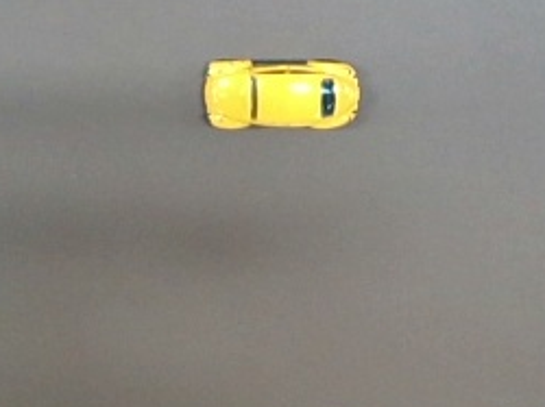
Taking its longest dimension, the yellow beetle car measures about 11 cm.
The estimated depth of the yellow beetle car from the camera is 56 cm.
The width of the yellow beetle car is 4 cm.
